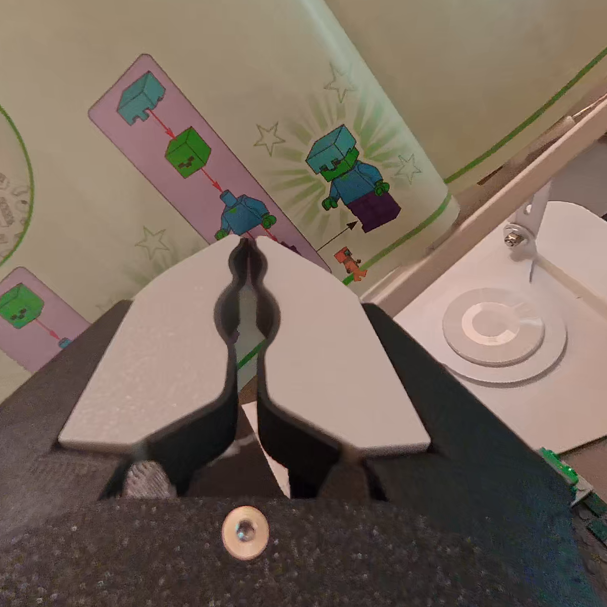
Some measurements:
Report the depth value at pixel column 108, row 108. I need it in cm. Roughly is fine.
Approximately 11 cm
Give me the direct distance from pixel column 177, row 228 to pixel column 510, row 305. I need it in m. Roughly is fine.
Approximately 0.26 m
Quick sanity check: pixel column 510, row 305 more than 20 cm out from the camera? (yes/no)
Yes
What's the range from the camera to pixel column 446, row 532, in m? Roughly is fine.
Approximately 0.06 m
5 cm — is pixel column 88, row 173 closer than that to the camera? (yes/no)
No
